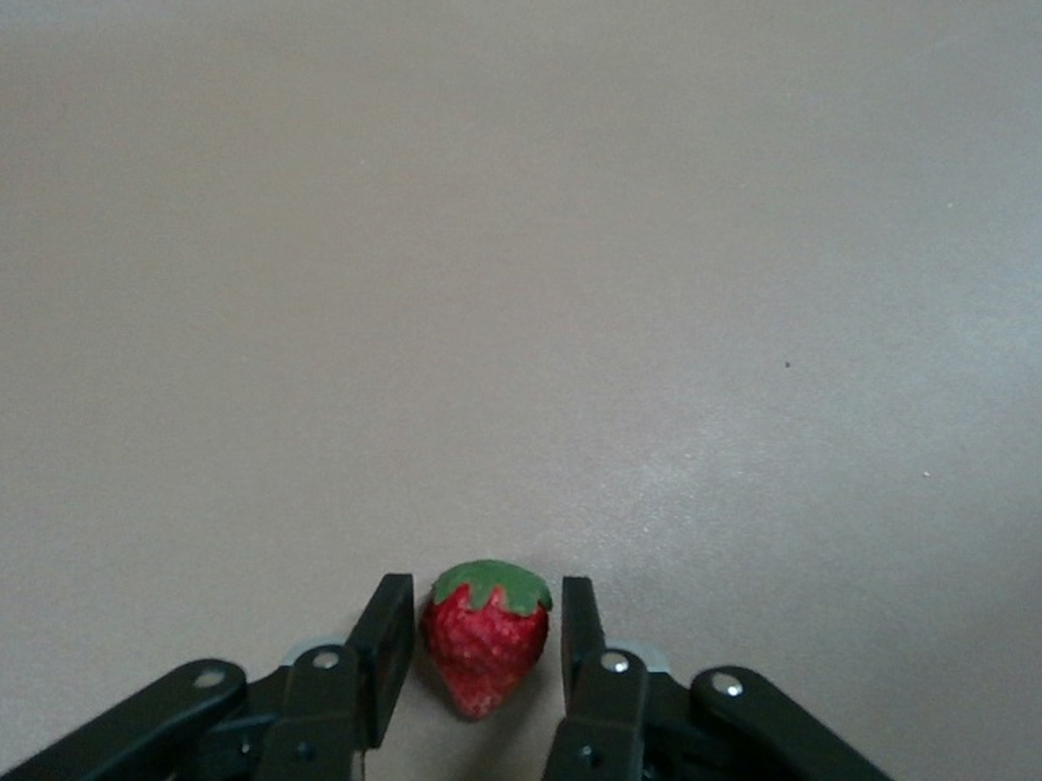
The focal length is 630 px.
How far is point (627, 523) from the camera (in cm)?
18.5
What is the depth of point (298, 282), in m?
0.205
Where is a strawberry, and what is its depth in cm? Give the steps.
Pixel: (484, 632)
Opposite edges: (457, 709), (505, 564)
Size in pixels = sqrt((505 - 457)^2 + (709 - 564)^2) = 153 px
Physical size: about 3.6 cm
Distance = focal length * physical size / size in pixels = 630 * 3.6 / 153 = 14.8 cm
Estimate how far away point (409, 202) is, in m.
0.226
